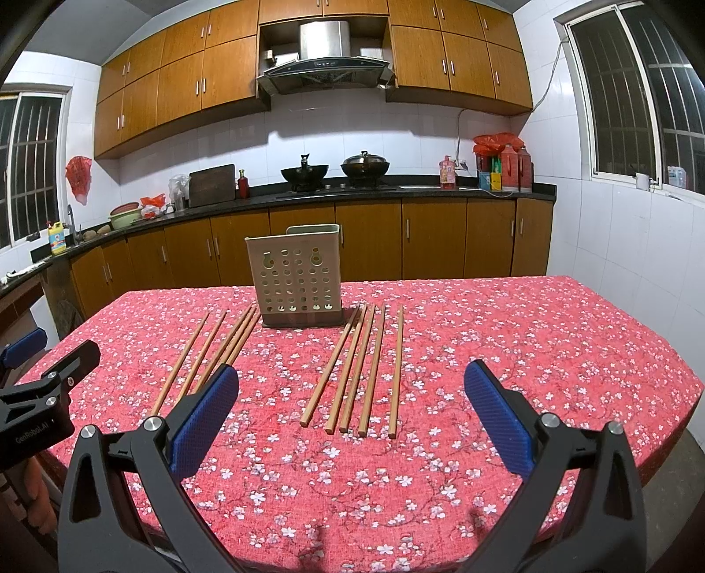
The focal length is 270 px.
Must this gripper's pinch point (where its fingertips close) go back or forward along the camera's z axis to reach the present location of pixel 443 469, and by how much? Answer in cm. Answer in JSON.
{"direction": "forward", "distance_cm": 4.9}

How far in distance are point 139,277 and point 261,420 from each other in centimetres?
195.3

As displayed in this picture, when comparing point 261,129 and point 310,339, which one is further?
point 261,129

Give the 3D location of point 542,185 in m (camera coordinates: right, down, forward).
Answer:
(1.423, -0.756, 1.569)

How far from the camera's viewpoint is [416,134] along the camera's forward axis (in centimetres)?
183.1

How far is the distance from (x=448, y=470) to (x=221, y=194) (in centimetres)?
218.9

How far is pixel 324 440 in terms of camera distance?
216mm

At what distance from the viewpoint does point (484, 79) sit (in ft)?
4.417

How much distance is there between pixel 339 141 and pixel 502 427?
2096mm

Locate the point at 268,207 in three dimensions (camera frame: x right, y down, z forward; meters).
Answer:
(-0.476, -0.446, 1.451)

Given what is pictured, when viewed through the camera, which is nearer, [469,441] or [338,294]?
[469,441]

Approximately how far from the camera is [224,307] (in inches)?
18.84

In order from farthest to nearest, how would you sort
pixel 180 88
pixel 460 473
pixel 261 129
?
pixel 261 129 > pixel 180 88 > pixel 460 473

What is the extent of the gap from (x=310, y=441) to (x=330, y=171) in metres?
1.971

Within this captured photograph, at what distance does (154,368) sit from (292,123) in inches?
78.74

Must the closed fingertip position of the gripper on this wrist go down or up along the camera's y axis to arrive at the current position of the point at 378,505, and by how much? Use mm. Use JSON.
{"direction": "down", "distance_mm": 127}

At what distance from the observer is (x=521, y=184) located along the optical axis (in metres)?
1.642

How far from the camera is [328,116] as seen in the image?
175.7 centimetres

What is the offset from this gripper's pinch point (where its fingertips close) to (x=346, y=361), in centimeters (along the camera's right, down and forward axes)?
(-0.8, 5.3, 18.7)

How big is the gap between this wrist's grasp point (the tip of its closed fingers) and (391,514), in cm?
13.4

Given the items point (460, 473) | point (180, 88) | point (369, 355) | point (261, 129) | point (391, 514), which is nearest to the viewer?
point (391, 514)

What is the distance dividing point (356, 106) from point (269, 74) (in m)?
0.731

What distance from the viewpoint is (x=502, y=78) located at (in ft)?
4.366

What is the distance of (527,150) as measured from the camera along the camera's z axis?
1657mm

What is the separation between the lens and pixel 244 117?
1.716m

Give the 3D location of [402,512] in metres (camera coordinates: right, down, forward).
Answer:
(0.037, 0.166, 0.146)
